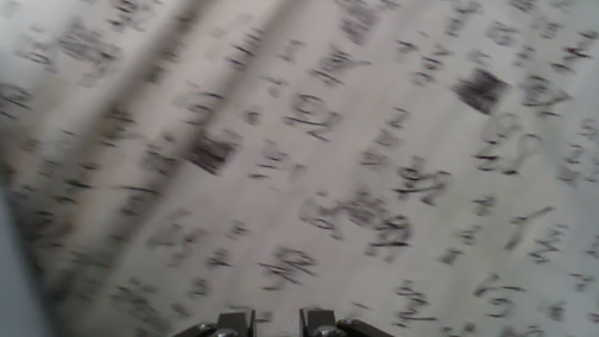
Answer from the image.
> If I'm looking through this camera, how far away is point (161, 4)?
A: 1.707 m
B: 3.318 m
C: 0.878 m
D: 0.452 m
D
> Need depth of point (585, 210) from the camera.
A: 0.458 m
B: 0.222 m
A
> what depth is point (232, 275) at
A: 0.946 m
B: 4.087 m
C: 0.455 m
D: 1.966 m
C
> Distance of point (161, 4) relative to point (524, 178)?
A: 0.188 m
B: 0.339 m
B
